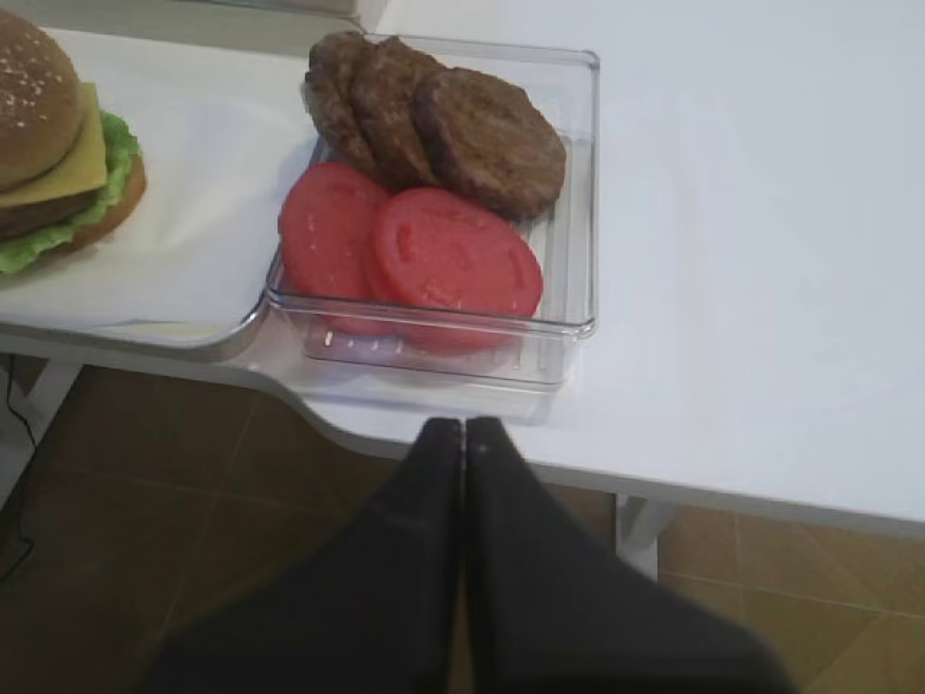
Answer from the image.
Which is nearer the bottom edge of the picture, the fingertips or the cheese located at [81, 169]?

the fingertips

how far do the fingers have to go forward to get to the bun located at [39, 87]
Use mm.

237

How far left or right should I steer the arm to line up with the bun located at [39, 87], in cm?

left by 18.9

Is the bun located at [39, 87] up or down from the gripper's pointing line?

up

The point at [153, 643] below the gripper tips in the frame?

yes

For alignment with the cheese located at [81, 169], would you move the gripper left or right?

left

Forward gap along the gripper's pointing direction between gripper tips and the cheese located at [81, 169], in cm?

23.6

